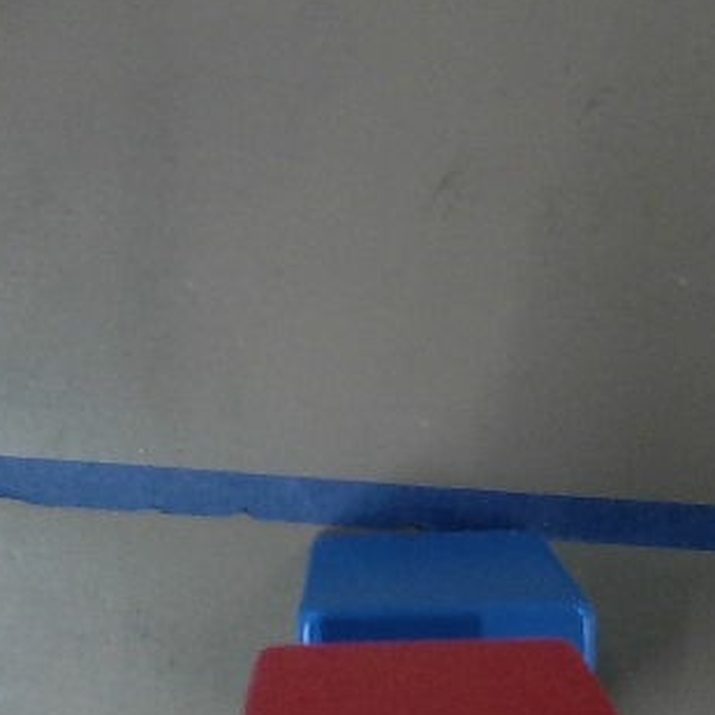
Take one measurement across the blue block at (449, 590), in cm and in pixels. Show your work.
Physical size: about 5.1 cm
Edges: (307, 578), (591, 603)
Size in the image = sqrt((591 - 307)^2 + (603 - 578)^2) = 285 px
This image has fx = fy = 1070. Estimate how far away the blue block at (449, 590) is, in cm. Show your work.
Distance = focal length * physical size / size in the image = 1070 * 5.1 / 285 = 19.1 cm
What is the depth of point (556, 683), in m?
0.15
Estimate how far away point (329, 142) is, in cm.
21.1
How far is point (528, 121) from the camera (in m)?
0.21
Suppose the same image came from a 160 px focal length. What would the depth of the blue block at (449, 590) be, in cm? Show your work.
Distance = focal length * physical size / size in the image = 160 * 5.1 / 285 = 2.9 cm
